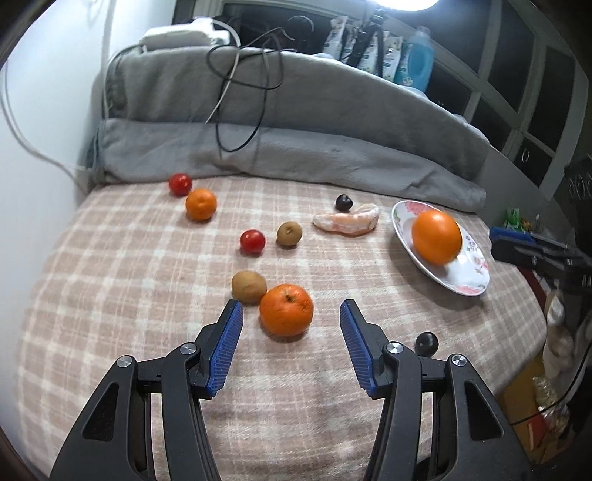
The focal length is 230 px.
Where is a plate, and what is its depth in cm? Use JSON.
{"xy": [470, 273], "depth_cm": 24.8}
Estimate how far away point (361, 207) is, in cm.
31.2
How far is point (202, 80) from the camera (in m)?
0.255
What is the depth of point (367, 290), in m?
0.221
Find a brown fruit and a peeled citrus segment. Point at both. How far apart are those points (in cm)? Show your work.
Brown fruit: pixel (248, 286), depth ~ 17.5 cm
Peeled citrus segment: pixel (347, 224), depth ~ 26.7 cm
Offset across the image ~ 11.7 cm
Depth offset = 26.7 - 17.5 = 9.2 cm
Total distance = sqrt(offset across the image**2 + depth offset**2) = sqrt(11.7**2 + 9.2**2) = 14.9 cm
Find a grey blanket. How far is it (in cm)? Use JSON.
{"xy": [296, 147], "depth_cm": 31.4}
